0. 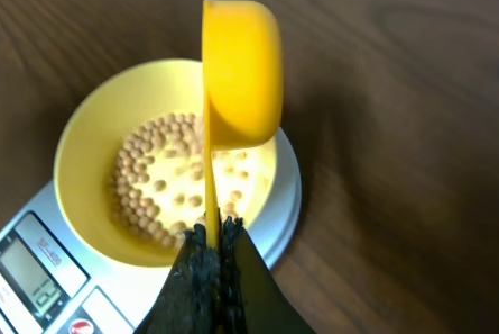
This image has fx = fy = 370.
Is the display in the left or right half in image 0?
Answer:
Left.
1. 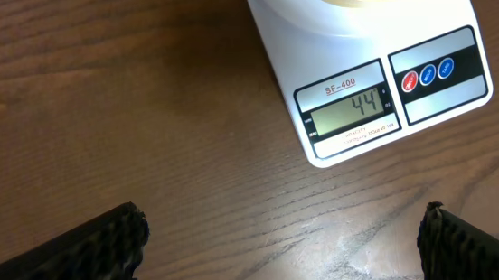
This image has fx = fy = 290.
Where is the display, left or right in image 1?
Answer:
Right.
